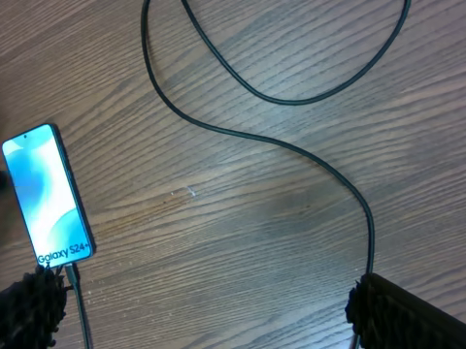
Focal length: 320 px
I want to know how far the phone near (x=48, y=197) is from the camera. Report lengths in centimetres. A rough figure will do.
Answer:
roughly 35 cm
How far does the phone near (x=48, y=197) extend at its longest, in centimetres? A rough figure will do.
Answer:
roughly 16 cm
